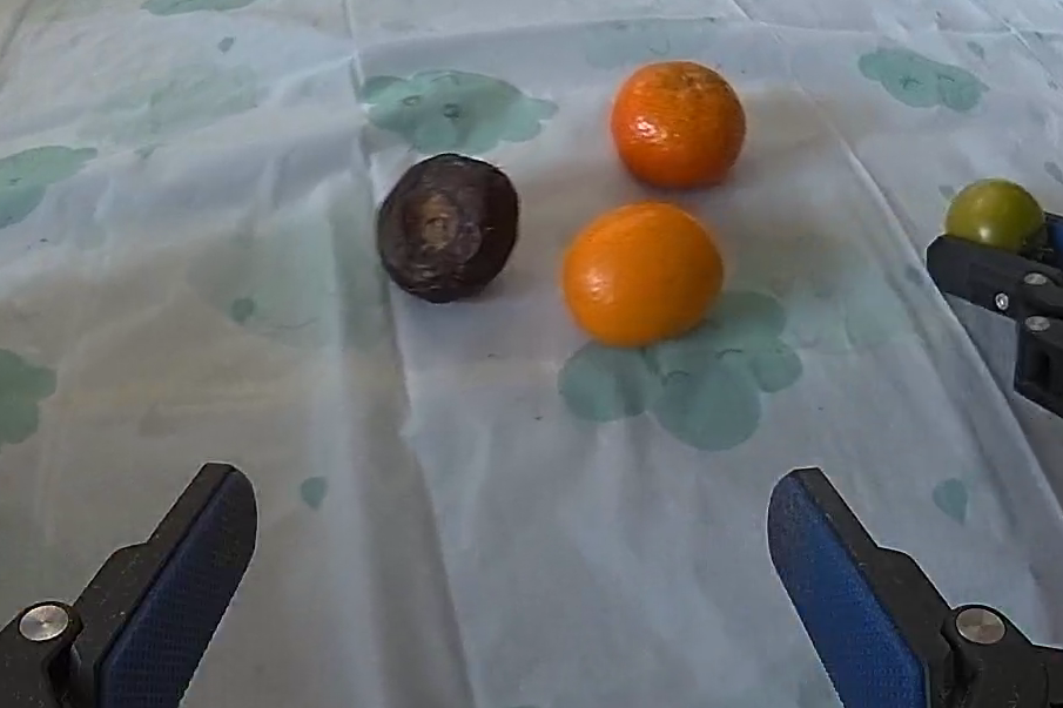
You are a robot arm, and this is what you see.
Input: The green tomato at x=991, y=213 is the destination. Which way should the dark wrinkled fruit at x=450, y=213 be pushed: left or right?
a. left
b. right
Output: b. right
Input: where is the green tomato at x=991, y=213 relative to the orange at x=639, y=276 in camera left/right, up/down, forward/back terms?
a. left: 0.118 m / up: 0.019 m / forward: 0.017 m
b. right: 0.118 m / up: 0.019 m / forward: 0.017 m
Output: b. right: 0.118 m / up: 0.019 m / forward: 0.017 m
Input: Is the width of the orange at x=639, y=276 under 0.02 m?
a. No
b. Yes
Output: a. No
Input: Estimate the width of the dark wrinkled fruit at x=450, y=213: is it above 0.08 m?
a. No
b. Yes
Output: a. No
